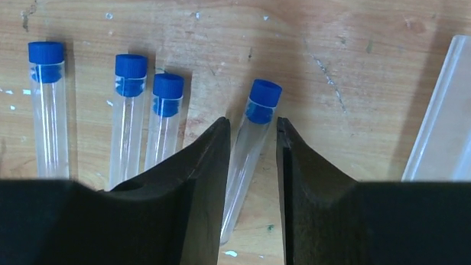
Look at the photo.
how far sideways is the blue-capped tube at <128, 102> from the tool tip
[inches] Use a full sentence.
Relative to the jaws, the side-to-side position of the blue-capped tube at <128, 102> is 2.3in left.
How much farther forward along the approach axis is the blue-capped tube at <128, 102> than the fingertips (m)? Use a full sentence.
Projected onto the approach axis, the distance from the fingertips to the blue-capped tube at <128, 102> comes to 0.009m.
